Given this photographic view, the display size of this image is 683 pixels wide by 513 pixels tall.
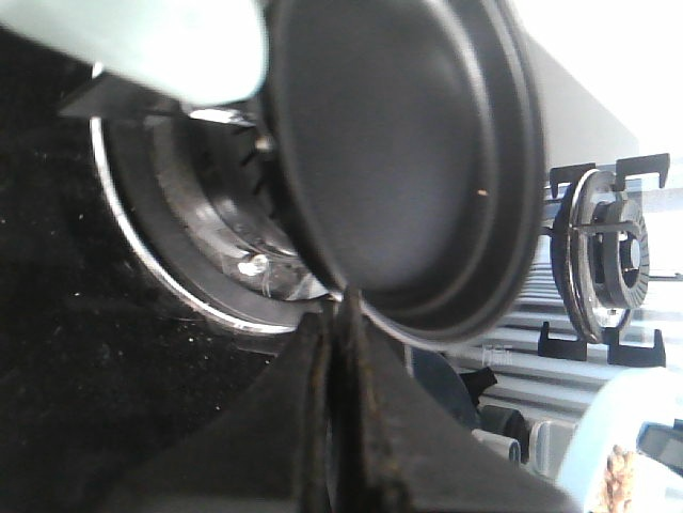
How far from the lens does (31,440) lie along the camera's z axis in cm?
17.9

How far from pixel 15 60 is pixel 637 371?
0.344m

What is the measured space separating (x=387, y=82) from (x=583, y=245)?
35.4cm

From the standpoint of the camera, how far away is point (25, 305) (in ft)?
0.594

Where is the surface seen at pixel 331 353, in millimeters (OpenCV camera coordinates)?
(-2, 25, 111)

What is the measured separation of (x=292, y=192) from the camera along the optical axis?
16.6 centimetres

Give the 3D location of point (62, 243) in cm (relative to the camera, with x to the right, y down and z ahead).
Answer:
(-10.1, 0.4, 19.0)

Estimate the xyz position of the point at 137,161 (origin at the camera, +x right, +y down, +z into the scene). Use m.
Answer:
(-0.077, -0.027, 0.197)

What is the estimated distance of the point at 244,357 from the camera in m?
0.240

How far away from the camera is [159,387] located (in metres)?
0.212

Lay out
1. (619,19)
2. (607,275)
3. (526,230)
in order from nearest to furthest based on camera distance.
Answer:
(526,230) → (607,275) → (619,19)

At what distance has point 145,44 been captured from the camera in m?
0.101

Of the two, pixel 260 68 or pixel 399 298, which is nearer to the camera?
pixel 260 68

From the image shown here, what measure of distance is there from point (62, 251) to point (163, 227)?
0.035 m

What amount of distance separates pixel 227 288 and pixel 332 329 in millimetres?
112

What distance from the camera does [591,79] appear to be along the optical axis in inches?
23.17

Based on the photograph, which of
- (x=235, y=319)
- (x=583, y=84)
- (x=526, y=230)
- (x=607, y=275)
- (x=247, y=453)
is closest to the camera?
(x=247, y=453)

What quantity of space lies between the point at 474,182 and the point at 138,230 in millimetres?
156

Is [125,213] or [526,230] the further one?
[526,230]

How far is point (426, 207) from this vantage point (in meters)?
0.236

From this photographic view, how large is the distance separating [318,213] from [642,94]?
27.59 inches

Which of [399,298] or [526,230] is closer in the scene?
[399,298]

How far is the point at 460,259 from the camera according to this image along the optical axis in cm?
24.1
